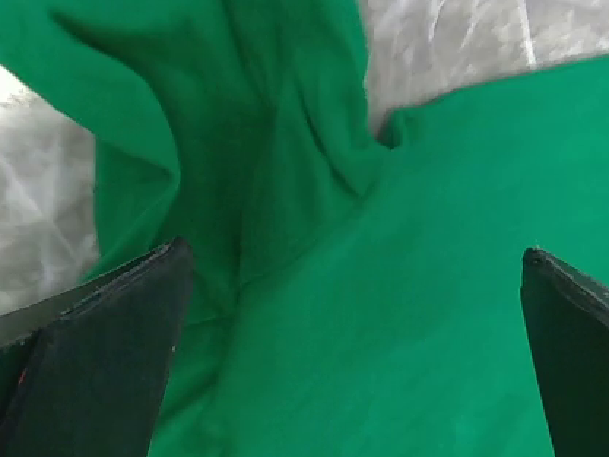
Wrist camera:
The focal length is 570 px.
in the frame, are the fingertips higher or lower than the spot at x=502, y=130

lower

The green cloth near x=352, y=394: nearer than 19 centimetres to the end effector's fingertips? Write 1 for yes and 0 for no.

1

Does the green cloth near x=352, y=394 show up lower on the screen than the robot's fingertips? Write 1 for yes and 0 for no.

1

